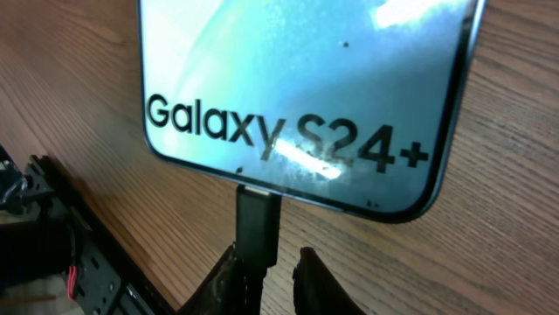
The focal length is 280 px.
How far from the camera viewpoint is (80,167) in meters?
0.375

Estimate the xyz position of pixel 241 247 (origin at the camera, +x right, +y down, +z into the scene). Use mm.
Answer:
(-10, 25, 80)

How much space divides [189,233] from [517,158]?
274 millimetres

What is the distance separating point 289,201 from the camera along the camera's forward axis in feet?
0.790

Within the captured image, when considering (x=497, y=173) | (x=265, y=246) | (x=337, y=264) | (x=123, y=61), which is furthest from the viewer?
(x=123, y=61)

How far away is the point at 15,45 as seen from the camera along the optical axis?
1.557ft

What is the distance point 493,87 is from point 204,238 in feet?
0.868

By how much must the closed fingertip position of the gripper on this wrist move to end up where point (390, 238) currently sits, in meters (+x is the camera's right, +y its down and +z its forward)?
(0.083, 0.025, 0.111)

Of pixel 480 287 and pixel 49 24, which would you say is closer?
pixel 480 287

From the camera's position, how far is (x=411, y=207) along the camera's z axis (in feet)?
0.171

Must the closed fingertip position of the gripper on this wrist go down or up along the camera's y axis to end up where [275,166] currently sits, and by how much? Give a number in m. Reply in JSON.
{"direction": "up", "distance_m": 0.033}

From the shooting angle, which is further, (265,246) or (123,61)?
(123,61)

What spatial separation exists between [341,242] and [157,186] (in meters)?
0.204

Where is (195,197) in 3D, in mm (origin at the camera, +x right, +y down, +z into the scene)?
(-82, 41, 285)

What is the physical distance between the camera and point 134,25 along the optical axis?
1.121 ft

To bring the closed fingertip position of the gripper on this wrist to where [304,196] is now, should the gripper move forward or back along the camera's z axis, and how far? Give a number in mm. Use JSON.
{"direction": "back", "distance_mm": 34}

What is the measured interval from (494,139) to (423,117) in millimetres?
176

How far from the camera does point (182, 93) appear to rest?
0.070 metres

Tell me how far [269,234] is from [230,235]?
201 millimetres

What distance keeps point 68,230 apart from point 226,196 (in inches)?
7.70

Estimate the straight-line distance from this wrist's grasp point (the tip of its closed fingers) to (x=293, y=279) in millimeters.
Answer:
158

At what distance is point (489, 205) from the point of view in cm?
18.1

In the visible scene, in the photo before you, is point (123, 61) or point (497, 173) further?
point (123, 61)

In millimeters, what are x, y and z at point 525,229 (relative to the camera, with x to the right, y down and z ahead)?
(153, 45, 173)

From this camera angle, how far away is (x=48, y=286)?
200.1 centimetres

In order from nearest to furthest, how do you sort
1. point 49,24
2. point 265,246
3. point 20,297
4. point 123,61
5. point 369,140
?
point 369,140, point 265,246, point 123,61, point 49,24, point 20,297

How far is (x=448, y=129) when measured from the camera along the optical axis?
0.157 feet
